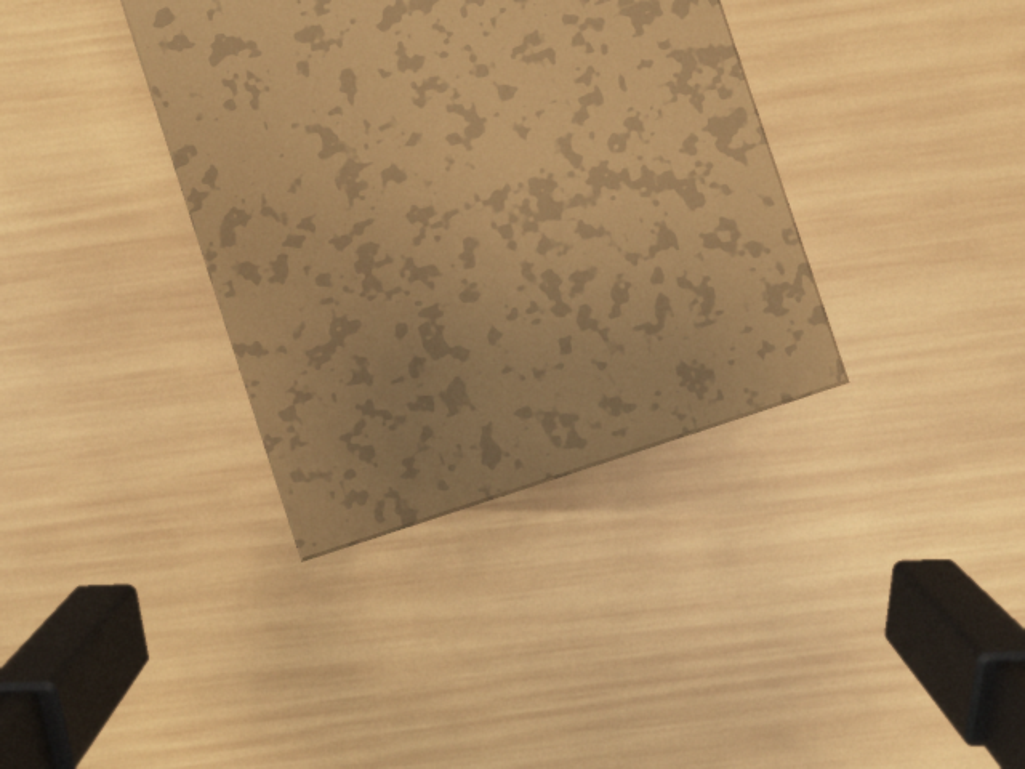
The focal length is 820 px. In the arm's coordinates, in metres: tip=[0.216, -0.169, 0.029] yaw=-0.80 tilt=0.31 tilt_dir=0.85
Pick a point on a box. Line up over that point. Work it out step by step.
Box: pixel (479, 239)
Spot straight below the gripper: (524, 495)
Error right in the image: about -0.006 m
Error up in the image: about 0.053 m
Image right, in the arm's axes = (cos(yaw), sin(yaw)) = (cos(-0.80), sin(-0.80)) = (0.697, -0.717)
Image up, in the arm's axes = (-sin(yaw), cos(yaw)) = (0.717, 0.697)
Move = error right * image right + error up * image up = -0.006 * (0.697, -0.717) + 0.053 * (0.717, 0.697) = (0.034, 0.041) m
Goal = tip + move = (0.216, -0.169) + (0.034, 0.041) = (0.250, -0.128) m
Distance to move = sqrt(0.034^2 + 0.041^2) = 0.053 m
Lined up before the move (within 0.02 m)? 0.053 >= 0.02, so no
